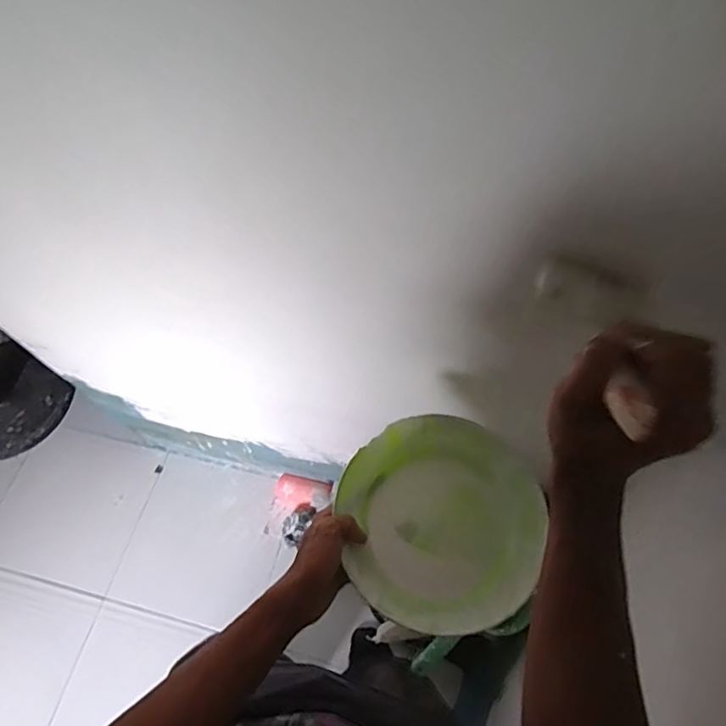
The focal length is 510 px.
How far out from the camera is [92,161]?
85.6 cm

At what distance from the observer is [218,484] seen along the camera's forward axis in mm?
1470

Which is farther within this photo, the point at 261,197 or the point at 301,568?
the point at 261,197

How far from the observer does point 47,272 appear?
2.969 feet

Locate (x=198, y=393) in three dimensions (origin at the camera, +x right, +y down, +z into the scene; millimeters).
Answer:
(-388, 71, 1200)

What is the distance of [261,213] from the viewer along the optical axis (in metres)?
1.10

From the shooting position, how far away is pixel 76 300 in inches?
38.24

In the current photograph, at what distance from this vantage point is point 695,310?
58.1cm

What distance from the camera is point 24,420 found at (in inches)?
61.02

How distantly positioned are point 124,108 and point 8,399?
1148 mm

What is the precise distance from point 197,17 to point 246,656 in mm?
940

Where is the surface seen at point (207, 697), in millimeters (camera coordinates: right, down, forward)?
(-128, 276, 419)

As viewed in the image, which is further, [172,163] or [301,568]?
[172,163]

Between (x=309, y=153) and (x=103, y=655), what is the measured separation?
53.39 inches

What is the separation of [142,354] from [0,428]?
0.79 metres

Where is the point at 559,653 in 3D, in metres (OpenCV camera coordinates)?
(0.124, 0.184, 0.322)

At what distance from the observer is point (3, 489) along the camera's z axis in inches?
59.15

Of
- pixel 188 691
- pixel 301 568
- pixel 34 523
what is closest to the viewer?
pixel 188 691

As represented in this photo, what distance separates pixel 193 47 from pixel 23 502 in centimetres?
134.2

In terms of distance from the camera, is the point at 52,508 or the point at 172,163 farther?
the point at 52,508

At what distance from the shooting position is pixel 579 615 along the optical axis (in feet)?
1.06

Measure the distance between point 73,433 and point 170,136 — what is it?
1058mm

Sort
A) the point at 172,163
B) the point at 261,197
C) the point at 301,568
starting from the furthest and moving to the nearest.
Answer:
the point at 261,197 → the point at 172,163 → the point at 301,568
